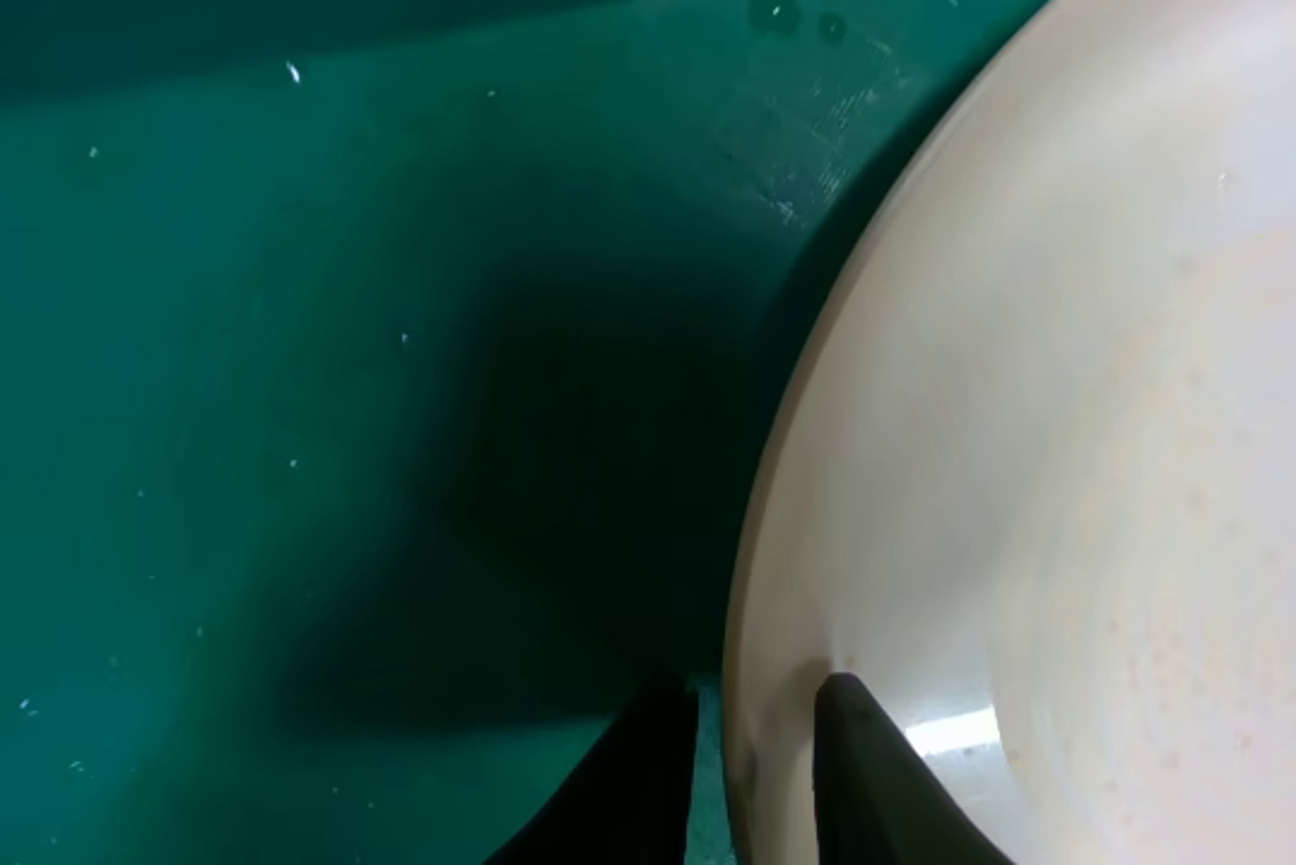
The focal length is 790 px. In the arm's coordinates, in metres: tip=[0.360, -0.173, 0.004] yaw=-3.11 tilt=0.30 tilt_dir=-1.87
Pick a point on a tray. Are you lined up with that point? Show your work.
Tray: pixel (1138, 432)
Going straight down, the gripper lands at: (745, 699)
Gap right in the picture ≈ 0.050 m
Gap up in the picture ≈ 0.032 m
Picture right, in the arm's axes = (cos(yaw), sin(yaw)) = (cos(-3.11), sin(-3.11)) = (-1.000, -0.032)
Picture up, in the arm's axes = (-sin(yaw), cos(yaw)) = (0.032, -1.000)
Move = gap right * picture right + gap up * picture up = 0.050 * (-1.000, -0.032) + 0.032 * (0.032, -1.000) = (-0.049, -0.034) m
Goal = tip + move = (0.360, -0.173) + (-0.049, -0.034) = (0.311, -0.207) m
Length of the move = sqrt((-0.049)^2 + (-0.034)^2) = 0.060 m
Lined up (within 0.02 m)? 0.060 >= 0.02, so no
